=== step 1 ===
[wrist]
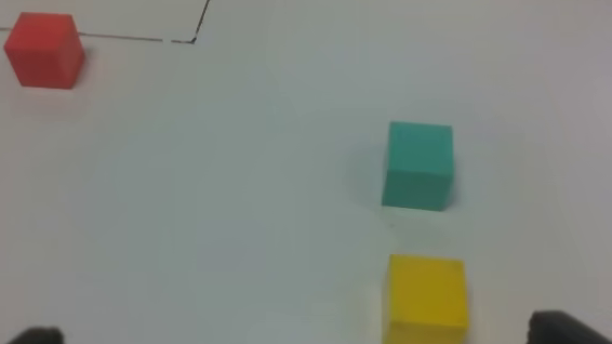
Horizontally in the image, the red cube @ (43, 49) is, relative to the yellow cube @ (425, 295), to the left.
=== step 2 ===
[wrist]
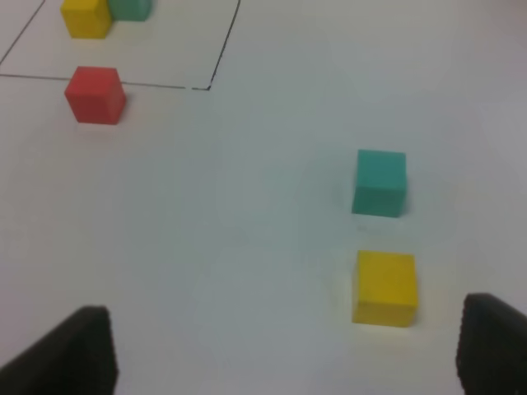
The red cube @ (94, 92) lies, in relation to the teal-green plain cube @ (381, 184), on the left side of it in the image.
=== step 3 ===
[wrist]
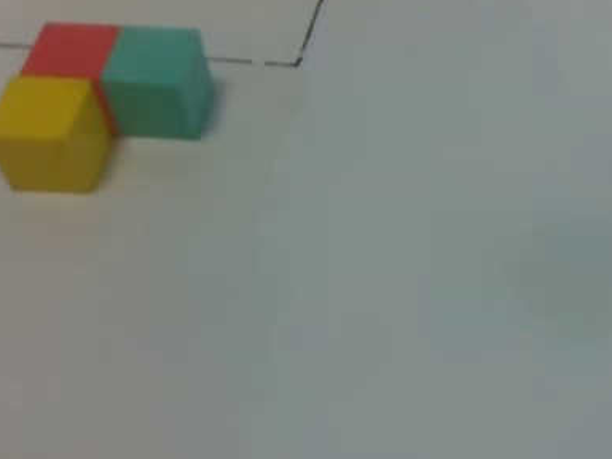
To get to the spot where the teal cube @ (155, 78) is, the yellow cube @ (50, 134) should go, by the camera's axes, 0.042 metres right, 0.030 metres up and 0.022 metres forward.
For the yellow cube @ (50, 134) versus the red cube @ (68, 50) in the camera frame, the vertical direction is down.
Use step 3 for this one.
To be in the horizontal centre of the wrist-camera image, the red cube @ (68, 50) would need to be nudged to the right.
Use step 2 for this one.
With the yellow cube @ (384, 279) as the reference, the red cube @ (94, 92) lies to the left in the picture.
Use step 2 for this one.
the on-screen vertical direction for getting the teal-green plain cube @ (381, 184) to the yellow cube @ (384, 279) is down
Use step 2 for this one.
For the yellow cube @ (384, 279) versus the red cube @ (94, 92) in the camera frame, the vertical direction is down.
